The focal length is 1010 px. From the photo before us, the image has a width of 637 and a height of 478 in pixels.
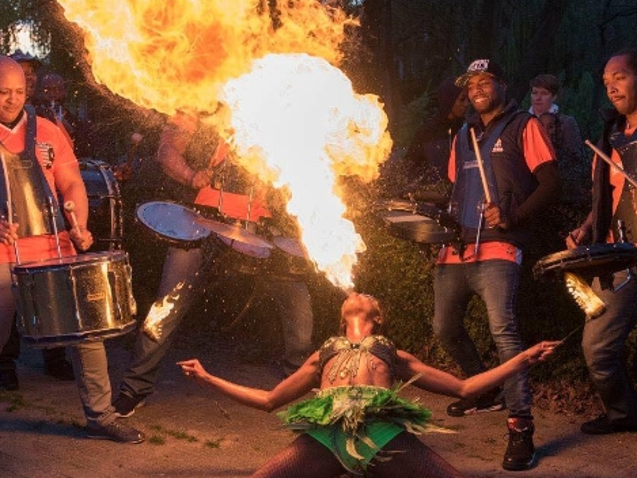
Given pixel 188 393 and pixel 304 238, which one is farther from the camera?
pixel 188 393

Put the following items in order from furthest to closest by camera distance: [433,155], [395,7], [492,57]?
[395,7], [492,57], [433,155]

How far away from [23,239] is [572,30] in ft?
77.0

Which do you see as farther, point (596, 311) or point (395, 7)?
point (395, 7)

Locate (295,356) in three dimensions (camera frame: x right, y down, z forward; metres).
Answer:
(-0.17, 0.84, 7.22)

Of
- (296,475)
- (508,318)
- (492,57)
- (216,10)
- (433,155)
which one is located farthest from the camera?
(492,57)

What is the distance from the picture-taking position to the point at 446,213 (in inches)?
244

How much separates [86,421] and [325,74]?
270 cm

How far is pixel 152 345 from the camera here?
6522mm

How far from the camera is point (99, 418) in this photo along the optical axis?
240 inches

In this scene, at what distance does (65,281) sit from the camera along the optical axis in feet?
17.4

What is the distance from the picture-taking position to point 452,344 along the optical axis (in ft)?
21.4

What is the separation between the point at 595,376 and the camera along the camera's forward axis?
5877mm

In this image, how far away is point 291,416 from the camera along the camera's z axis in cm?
504

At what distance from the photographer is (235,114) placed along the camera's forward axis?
6.49 m

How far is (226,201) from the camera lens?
6.72m

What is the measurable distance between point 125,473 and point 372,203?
3.03 metres

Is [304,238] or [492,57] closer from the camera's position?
[304,238]

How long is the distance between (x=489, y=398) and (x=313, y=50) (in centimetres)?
280

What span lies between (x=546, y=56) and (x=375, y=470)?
35.0 feet

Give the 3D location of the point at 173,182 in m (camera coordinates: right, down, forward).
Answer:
(-1.25, -0.48, 8.59)

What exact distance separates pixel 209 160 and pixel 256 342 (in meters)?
2.43

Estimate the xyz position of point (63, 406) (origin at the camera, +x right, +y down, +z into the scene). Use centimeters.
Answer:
(-178, 117, 692)
